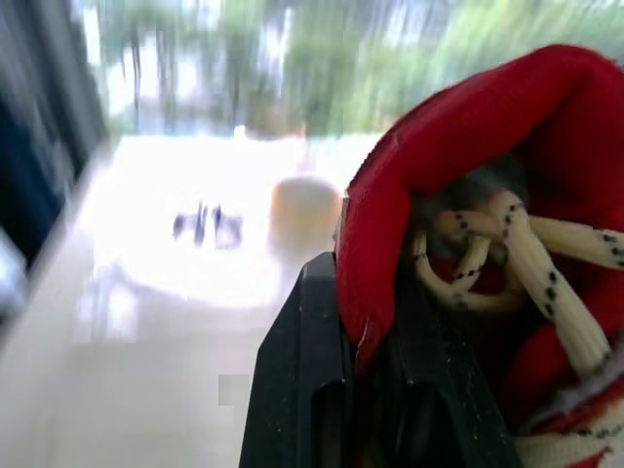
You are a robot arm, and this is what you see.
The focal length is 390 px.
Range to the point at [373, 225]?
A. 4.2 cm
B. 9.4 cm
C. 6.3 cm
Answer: C
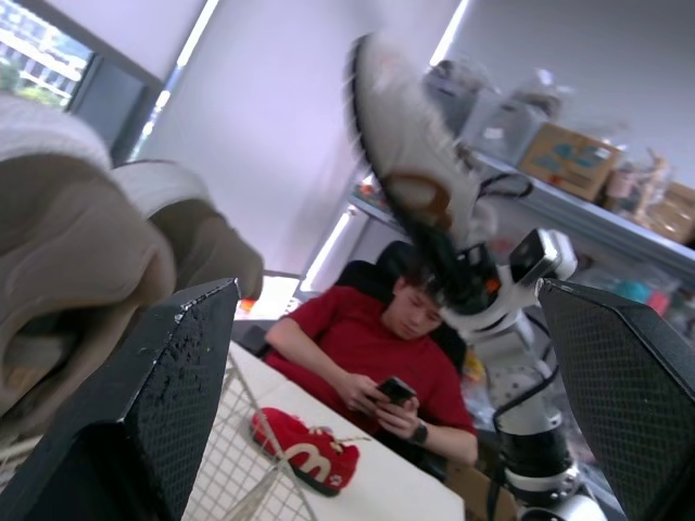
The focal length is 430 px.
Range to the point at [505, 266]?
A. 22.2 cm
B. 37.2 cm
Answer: B
